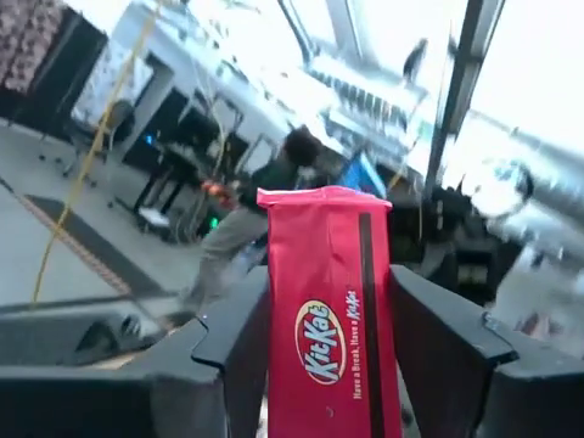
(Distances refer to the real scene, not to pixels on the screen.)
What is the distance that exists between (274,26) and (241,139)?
52.01 inches

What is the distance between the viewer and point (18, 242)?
271.6 cm

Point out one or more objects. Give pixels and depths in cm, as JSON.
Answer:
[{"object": "red candy bar", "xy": [326, 309], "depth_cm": 9.5}]

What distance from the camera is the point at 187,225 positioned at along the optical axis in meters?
4.715

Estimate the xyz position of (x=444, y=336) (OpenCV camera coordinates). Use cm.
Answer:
(2.8, 2.2, 7.3)

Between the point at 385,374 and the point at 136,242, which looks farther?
the point at 136,242

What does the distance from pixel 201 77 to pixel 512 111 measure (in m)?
3.324

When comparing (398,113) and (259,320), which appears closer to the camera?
(259,320)

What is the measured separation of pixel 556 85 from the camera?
10.555 ft

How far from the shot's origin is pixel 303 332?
94mm

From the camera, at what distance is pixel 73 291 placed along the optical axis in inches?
99.50

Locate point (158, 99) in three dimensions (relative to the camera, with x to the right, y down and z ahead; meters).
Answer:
(-1.552, -1.397, 4.586)

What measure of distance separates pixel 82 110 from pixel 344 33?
2989mm

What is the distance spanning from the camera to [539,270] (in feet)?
13.940

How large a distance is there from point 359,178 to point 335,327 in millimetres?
1346

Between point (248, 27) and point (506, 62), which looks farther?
point (248, 27)

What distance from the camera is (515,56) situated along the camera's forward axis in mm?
3204

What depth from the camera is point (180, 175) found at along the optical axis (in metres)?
4.692
